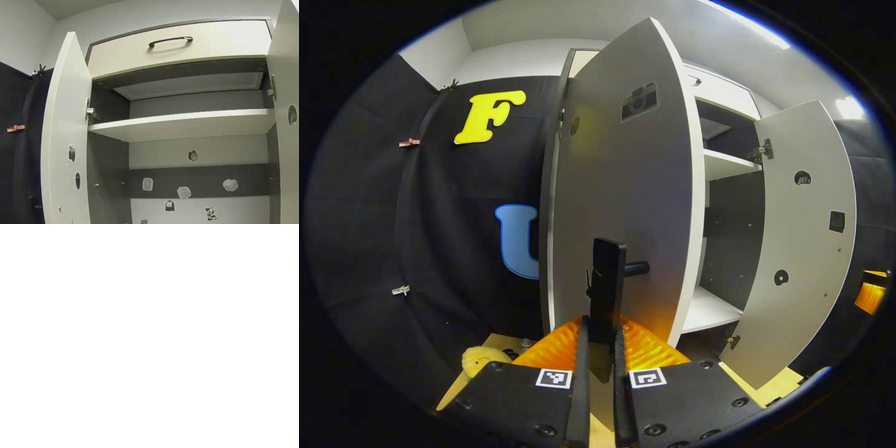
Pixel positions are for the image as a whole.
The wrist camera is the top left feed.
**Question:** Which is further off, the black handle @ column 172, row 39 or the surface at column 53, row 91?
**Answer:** the black handle @ column 172, row 39

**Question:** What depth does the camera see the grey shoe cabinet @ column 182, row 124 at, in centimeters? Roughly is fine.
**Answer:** 49cm

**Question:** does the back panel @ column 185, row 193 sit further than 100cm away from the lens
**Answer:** no

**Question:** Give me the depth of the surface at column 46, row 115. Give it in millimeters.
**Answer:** 323mm

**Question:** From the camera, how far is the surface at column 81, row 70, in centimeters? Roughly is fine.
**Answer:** 45cm

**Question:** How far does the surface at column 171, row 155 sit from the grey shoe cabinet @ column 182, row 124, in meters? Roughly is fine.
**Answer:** 0.19m

